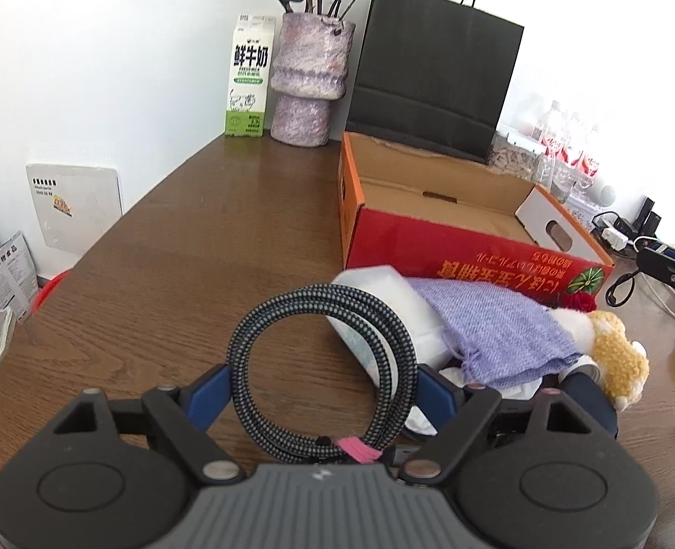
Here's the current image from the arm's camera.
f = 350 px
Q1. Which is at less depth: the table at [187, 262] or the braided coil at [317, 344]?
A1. The braided coil.

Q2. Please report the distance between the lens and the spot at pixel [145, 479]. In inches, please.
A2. ~1.9 in.

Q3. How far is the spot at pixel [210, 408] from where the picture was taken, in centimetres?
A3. ~11.5 cm.

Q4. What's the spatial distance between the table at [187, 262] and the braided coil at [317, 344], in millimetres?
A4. ~145 mm.

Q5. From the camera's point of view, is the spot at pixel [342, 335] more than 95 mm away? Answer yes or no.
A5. Yes.

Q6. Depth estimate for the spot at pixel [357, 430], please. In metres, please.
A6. ~0.201 m.

